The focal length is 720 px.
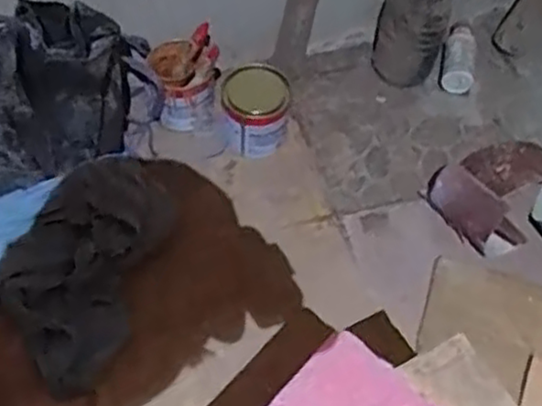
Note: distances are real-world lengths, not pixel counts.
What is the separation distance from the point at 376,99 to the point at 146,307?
0.529 metres

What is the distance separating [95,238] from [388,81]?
0.566 metres

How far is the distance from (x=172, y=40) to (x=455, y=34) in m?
0.482

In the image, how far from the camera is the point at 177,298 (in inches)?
39.61

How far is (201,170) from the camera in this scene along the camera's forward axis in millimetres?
1170

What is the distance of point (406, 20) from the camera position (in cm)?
114.4

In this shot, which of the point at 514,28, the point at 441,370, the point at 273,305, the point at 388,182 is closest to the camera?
the point at 441,370

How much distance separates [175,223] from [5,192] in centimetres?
24.7

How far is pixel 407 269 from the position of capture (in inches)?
42.00

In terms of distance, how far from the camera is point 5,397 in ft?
3.072

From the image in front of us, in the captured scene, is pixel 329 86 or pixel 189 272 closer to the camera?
pixel 189 272

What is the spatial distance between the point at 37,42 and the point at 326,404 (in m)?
0.614

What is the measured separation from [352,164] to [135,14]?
420 millimetres

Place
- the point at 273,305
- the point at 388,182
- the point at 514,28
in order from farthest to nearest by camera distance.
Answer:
the point at 514,28, the point at 388,182, the point at 273,305

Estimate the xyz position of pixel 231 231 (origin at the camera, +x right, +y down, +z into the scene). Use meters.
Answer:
(-0.059, 0.043, 1.072)

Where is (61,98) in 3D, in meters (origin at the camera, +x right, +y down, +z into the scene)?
(-0.278, -0.139, 0.946)

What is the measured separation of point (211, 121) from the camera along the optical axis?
118.0 centimetres

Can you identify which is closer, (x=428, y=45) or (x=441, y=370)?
(x=441, y=370)

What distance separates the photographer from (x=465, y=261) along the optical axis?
3.509 ft

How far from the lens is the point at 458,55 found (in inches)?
48.28

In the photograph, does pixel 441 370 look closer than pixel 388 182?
Yes

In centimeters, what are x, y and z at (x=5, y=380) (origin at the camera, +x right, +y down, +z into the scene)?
(-35.2, 23.6, 94.1)

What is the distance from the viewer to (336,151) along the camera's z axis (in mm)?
1175
